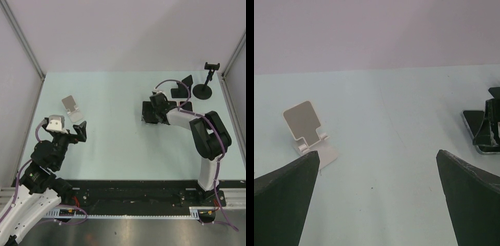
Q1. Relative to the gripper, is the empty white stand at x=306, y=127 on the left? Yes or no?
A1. Yes.

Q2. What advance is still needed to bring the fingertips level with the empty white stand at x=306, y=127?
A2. Close to 18.7 centimeters.

